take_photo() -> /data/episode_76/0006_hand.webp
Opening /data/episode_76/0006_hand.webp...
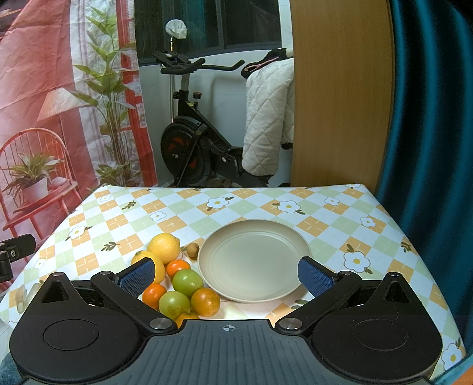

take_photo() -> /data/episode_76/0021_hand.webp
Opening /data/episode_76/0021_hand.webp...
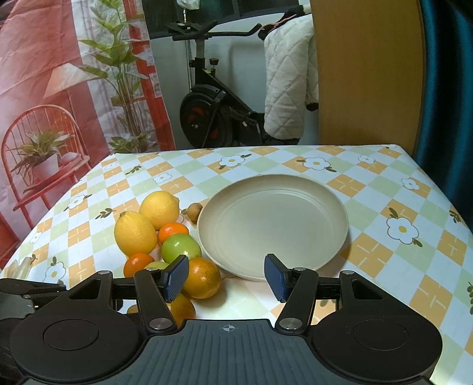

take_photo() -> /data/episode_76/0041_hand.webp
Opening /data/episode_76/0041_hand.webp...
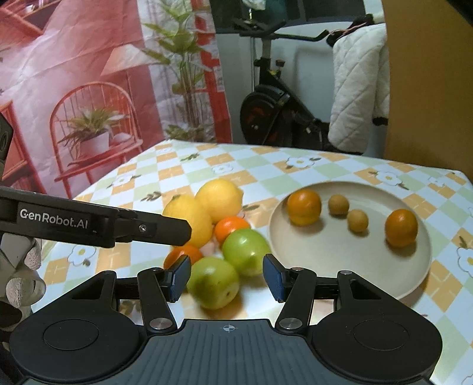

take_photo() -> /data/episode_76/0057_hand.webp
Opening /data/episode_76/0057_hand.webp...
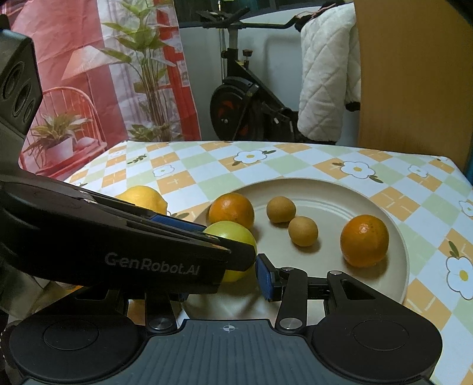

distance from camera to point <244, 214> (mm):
197
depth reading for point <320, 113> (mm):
640
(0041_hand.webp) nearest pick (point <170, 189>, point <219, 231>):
point <219, 231>
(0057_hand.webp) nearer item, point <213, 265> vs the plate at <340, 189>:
point <213, 265>
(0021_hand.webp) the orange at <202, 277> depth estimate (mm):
213
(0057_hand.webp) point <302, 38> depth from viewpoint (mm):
625
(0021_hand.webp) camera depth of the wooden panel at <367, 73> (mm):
415
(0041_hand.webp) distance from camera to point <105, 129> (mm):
847
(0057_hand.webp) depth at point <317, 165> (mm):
321
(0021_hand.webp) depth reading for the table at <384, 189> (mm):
320
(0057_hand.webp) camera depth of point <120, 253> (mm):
59
